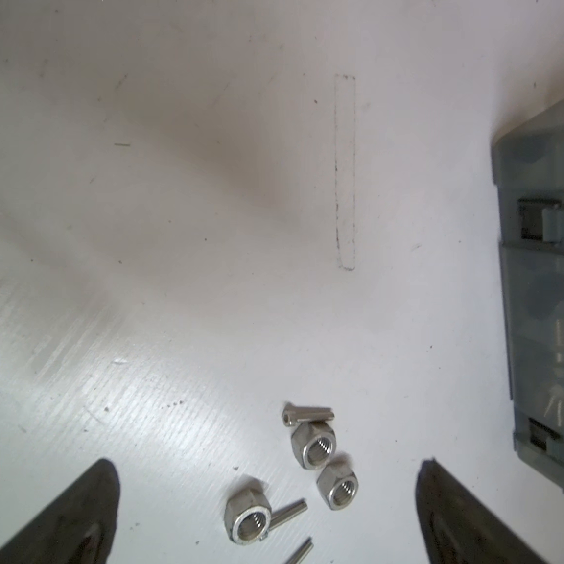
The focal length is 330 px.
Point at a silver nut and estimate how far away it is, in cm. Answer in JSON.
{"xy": [313, 437], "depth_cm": 18.5}
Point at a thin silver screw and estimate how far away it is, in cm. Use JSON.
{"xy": [296, 555], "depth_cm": 21.7}
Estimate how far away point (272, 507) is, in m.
0.200
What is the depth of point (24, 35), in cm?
10.5
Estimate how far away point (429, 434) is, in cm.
25.4
